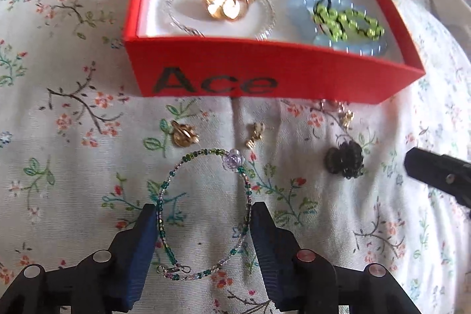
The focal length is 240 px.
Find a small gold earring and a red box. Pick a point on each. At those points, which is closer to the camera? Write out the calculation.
Small gold earring: at (184, 135), depth ≈ 14.0 cm
Red box: at (168, 65), depth ≈ 11.2 cm
Depths: 11.2 < 14.0
Answer: red box
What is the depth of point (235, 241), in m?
0.13
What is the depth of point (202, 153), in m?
0.14
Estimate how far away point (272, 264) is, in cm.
7.8
